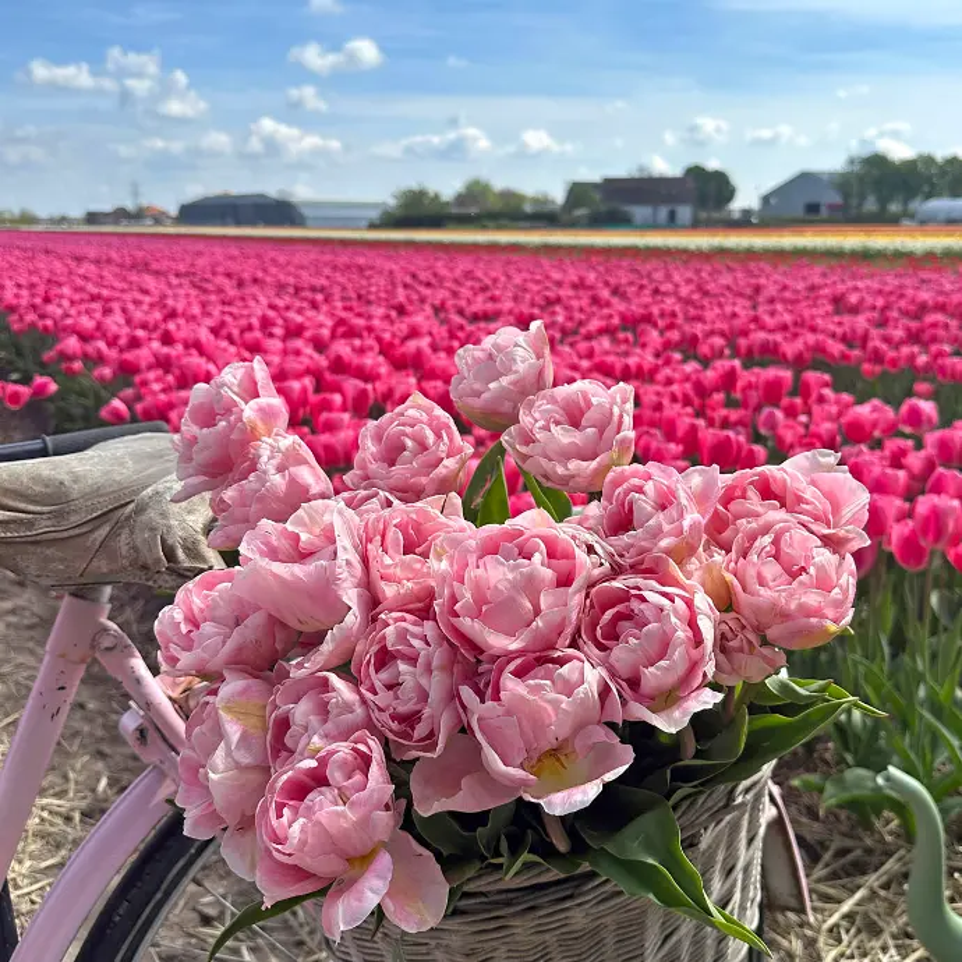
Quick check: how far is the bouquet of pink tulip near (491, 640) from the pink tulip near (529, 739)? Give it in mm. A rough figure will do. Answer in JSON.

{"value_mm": 58}

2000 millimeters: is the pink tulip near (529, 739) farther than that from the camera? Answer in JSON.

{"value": false}

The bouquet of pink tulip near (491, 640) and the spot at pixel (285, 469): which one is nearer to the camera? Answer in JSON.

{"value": "bouquet of pink tulip near (491, 640)"}

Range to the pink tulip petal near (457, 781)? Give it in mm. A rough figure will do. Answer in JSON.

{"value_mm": 861}

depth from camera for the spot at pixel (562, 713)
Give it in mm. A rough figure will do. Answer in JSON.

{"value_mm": 828}

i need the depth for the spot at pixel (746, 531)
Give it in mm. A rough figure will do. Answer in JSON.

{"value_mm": 913}

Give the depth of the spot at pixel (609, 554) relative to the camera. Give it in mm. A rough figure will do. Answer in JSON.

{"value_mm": 891}

